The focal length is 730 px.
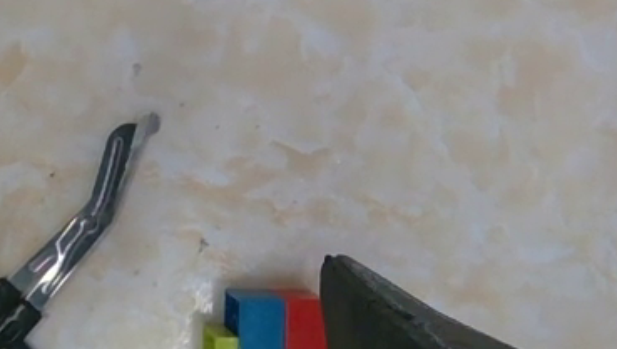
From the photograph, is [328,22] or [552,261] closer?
[328,22]

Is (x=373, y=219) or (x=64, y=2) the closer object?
(x=64, y=2)

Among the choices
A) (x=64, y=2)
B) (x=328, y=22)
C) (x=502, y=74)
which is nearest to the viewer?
(x=64, y=2)

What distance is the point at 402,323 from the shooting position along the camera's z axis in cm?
11.1

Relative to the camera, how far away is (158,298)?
31.9cm

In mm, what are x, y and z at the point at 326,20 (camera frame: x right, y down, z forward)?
(7, -72, 346)

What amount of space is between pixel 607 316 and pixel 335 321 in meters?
0.280

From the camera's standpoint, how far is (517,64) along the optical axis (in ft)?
1.229

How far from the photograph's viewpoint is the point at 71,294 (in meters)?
0.307

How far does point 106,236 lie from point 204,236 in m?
0.045

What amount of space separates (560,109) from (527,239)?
0.214ft

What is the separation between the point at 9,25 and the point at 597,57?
282 mm

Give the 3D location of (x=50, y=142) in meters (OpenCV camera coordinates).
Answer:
(-0.113, -0.014, 0.306)

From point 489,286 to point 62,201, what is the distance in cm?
20.4

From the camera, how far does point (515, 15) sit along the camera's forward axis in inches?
14.77

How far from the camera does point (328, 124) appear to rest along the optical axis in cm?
34.5

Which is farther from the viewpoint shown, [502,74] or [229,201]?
[502,74]

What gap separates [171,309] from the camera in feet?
1.051

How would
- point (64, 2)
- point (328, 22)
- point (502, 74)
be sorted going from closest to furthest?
1. point (64, 2)
2. point (328, 22)
3. point (502, 74)

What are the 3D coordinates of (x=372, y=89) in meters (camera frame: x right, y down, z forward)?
(0.028, -0.040, 0.352)

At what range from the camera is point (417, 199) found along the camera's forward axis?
1.172 ft

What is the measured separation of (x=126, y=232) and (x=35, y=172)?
48mm

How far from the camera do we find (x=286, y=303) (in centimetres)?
30.5
